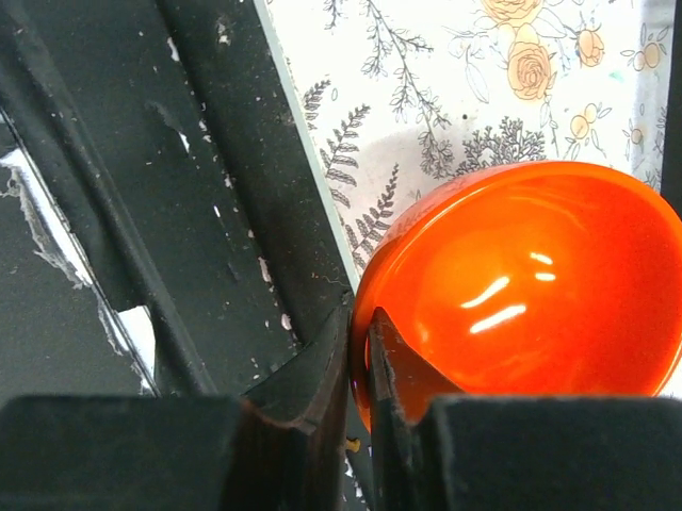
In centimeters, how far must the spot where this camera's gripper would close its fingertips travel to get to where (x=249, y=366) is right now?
7.4

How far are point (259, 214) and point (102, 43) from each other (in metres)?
0.08

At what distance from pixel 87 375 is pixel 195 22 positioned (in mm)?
139

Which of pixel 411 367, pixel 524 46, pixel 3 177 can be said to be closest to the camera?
pixel 411 367

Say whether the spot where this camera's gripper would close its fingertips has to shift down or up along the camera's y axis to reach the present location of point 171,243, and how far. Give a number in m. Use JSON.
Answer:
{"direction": "up", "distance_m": 0.025}

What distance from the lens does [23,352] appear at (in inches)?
6.65

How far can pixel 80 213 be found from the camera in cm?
16.9

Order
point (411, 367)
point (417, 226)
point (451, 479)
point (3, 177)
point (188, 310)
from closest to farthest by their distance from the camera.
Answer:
point (451, 479)
point (411, 367)
point (417, 226)
point (3, 177)
point (188, 310)

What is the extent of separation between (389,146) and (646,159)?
0.16 m

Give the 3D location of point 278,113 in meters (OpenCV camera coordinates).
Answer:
(-0.025, -0.058, 0.189)

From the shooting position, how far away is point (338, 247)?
207mm

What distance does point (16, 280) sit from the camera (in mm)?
164

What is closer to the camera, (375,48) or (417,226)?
(417,226)

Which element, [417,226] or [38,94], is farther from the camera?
[38,94]

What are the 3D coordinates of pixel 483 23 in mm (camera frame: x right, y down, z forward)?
(65, -106, 208)

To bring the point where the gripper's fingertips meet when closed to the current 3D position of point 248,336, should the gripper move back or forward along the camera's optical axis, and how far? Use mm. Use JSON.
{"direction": "forward", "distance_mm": 48}

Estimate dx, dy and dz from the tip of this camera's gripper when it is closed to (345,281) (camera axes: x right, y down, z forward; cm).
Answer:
(-0.4, -0.8, 6.2)

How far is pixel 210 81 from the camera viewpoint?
18.3 centimetres

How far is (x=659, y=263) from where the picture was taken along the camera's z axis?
5.52 inches

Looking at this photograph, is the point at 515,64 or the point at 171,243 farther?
the point at 515,64

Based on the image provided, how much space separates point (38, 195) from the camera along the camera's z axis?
6.39 inches

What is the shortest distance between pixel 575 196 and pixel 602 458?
4.93 inches

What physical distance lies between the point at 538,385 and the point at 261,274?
0.12 m

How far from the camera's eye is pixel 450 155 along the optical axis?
214mm

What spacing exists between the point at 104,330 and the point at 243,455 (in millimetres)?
167

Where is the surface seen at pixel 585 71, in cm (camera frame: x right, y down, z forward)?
(12.6, -9.4, 23.0)

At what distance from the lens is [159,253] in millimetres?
181
